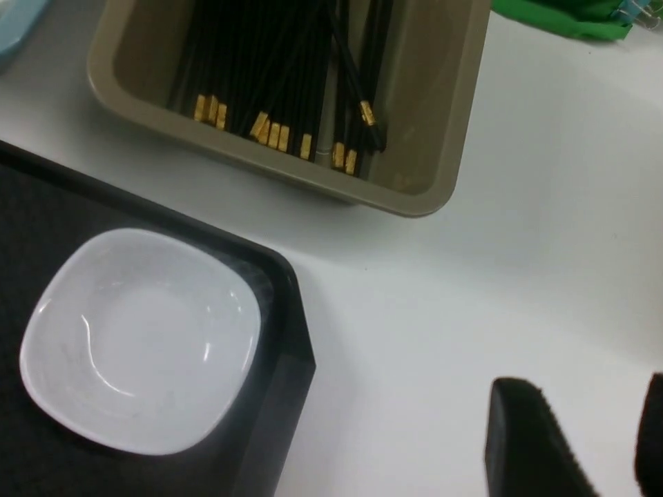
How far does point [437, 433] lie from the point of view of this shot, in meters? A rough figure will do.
0.44 meters
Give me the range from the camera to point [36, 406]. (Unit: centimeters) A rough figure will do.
38 centimeters
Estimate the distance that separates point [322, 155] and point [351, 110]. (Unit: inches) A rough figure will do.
2 inches
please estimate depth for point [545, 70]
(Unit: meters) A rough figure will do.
0.56 meters
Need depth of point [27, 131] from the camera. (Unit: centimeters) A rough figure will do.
43 centimeters
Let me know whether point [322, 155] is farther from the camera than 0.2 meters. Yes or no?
Yes
